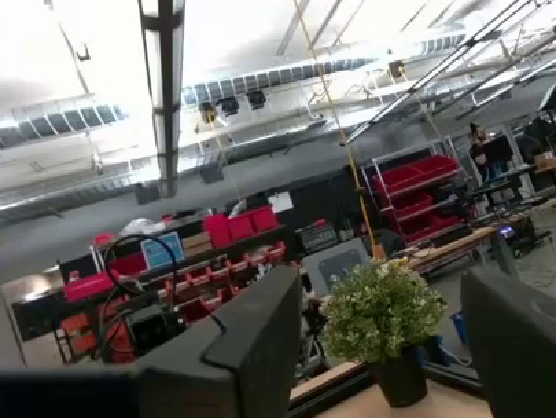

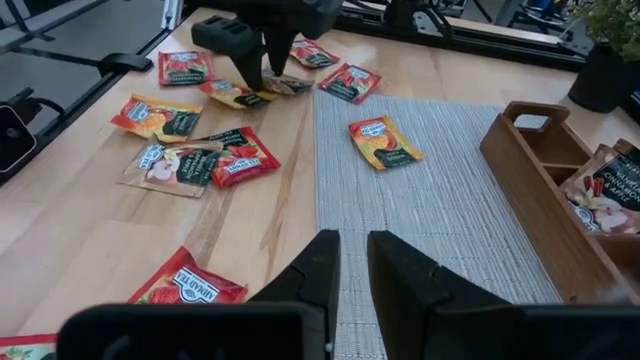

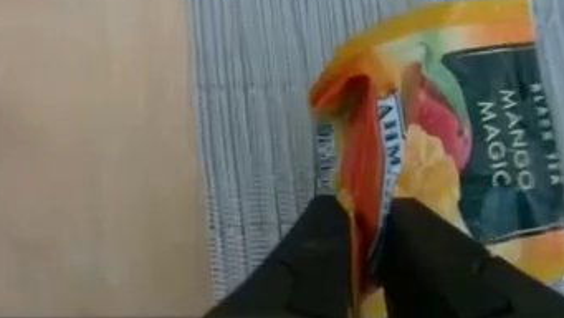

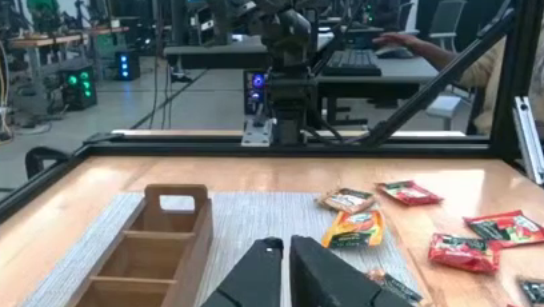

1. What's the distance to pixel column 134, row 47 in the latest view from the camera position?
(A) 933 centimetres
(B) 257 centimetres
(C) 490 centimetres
C
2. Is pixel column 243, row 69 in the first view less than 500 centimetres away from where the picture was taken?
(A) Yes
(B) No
A
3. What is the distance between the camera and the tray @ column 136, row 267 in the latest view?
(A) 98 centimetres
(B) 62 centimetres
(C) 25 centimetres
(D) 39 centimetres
D
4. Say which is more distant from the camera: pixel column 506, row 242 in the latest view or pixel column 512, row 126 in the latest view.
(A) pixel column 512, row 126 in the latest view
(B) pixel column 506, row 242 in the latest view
A
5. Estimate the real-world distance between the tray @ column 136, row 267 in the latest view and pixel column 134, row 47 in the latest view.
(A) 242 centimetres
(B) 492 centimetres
B
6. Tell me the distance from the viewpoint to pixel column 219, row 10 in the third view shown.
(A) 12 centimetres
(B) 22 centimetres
A
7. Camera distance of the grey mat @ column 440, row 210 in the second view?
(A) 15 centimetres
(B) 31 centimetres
B
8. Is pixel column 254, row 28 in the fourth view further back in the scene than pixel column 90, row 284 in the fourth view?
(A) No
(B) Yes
B
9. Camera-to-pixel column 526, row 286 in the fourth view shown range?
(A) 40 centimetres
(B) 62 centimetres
A
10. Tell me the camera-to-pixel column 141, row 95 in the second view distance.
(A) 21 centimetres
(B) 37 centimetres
B
